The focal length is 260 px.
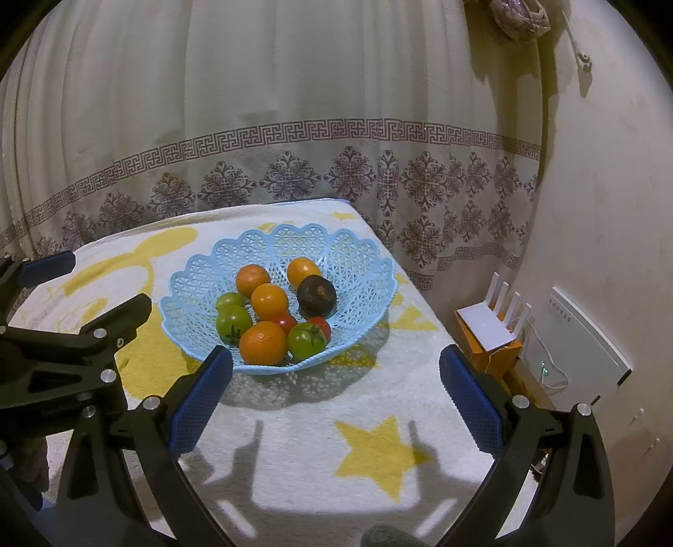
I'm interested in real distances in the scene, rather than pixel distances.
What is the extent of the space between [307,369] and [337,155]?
1.729 ft

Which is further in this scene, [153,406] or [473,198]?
[473,198]

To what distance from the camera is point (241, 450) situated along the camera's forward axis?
0.140 m

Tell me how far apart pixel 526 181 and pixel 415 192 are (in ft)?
1.422

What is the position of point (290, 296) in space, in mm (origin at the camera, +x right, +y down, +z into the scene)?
(-49, 22, 283)

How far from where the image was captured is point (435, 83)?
0.429 metres

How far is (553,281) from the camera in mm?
635

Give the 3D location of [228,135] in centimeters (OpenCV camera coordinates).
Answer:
(-24.2, -32.1, 49.4)

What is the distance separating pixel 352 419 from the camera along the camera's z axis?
0.532 ft

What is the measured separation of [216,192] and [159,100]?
0.291 meters

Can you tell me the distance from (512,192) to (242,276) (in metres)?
0.865

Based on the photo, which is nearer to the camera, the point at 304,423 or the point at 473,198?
the point at 304,423

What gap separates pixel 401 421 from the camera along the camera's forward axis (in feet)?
0.519

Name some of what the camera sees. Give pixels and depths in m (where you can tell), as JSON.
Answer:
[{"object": "white router", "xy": [488, 324], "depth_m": 0.827}, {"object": "red tomatoes", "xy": [286, 322]}, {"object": "cream wall", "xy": [610, 189]}, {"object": "pale curtain", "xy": [269, 105], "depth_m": 0.479}, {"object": "white panel", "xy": [589, 337]}, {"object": "light-blue lattice basket", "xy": [358, 269], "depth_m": 0.274}]

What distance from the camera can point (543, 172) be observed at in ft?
1.923

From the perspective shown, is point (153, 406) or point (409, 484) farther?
point (409, 484)

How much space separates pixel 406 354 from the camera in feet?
0.697

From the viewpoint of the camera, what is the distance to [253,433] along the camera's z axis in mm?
153
